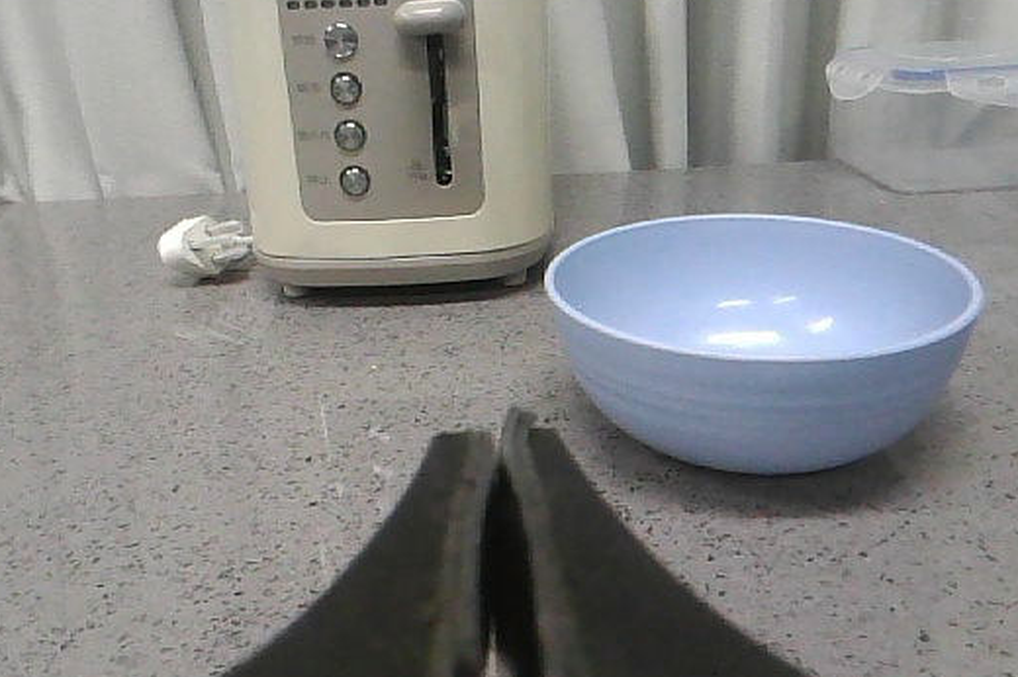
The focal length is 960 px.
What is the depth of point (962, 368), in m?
0.367
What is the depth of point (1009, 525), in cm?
27.2
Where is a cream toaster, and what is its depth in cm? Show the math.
Location: (384, 81)
Opposite edges: (235, 98), (546, 87)
Size in the image = √((546 - 235)² + (98 - 87)²) = 311 px
Actual size ≈ 14.1 cm
Depth = focal length · actual size / size in the image = 960 · 14.1 / 311 = 43.5 cm
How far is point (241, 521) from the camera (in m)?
0.293
